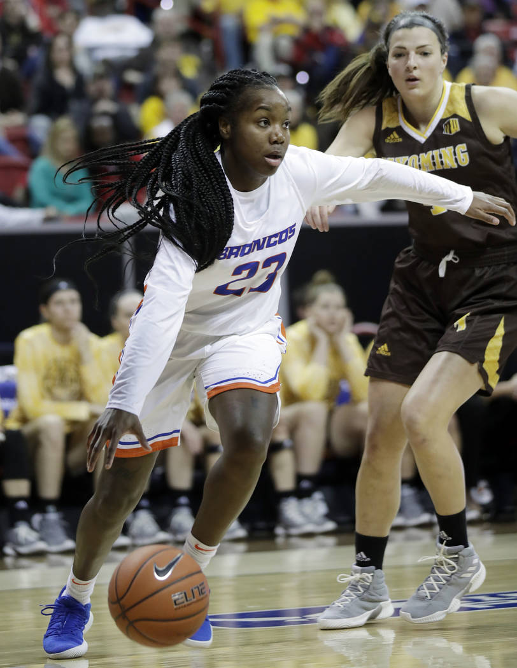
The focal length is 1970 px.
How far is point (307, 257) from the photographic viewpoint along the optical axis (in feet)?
47.4

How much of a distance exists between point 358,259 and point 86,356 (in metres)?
2.77

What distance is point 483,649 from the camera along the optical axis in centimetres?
607

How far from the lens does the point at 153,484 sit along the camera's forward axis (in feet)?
41.8

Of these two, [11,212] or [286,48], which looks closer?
[11,212]

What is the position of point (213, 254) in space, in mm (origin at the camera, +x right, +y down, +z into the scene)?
(-138, -243, 6043)

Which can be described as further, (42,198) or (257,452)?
(42,198)

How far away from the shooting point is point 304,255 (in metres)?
14.4

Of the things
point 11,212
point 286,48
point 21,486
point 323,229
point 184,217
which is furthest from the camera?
point 286,48

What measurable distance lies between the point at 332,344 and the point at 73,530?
7.43 feet

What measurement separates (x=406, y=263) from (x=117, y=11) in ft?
50.0

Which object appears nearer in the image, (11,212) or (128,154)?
(128,154)

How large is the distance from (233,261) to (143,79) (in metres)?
13.4

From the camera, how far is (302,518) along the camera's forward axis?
41.8 ft

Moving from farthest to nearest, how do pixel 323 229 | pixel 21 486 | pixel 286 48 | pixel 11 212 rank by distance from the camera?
pixel 286 48 > pixel 11 212 > pixel 21 486 > pixel 323 229

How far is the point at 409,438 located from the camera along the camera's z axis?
7000mm

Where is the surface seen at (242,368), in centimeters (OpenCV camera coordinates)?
(-5, 11, 625)

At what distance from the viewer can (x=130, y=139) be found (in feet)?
56.5

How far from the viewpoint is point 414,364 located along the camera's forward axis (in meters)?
7.34

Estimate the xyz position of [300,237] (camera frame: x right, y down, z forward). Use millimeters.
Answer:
(303, -701, 14305)

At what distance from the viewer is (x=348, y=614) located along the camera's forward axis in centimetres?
705

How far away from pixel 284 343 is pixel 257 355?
434 millimetres

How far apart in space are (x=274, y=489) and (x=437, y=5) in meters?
10.8
